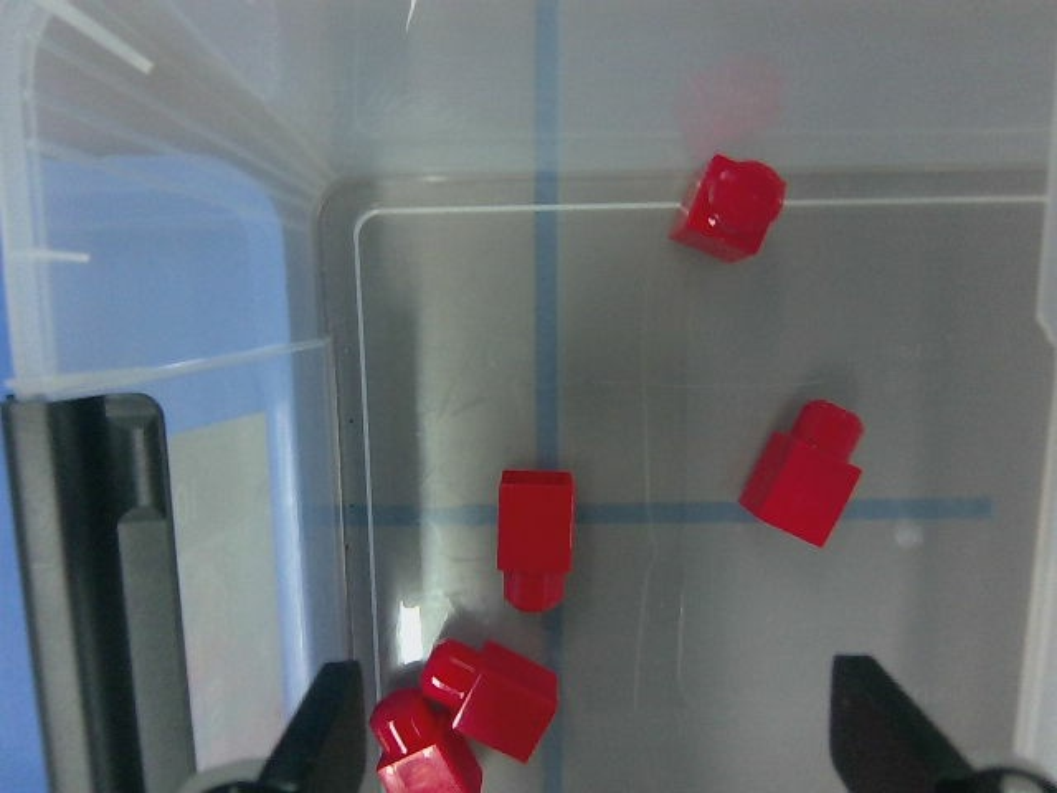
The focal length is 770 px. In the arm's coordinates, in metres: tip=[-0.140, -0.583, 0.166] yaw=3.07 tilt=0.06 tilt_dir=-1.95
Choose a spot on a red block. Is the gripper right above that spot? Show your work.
Red block: pixel (535, 531)
Where the gripper would land: (559, 517)
Gap right in the image ≈ -0.010 m
Gap up in the image ≈ -0.005 m
Image right, in the arm's axes = (cos(yaw), sin(yaw)) = (cos(3.07), sin(3.07)) = (-0.997, 0.072)
Image up, in the arm's axes = (-sin(yaw), cos(yaw)) = (-0.072, -0.997)
Move = gap right × image right + gap up × image up = -0.010 × (-0.997, 0.072) + (-0.005) × (-0.072, -0.997) = (0.010, 0.004) m
New position = tip + move = (-0.140, -0.583) + (0.010, 0.004) = (-0.130, -0.579) m
Length of the move = √(0.010² + 0.004²) = 0.011 m
Lined up (within 0.02 m)? 0.011 < 0.02, so yes
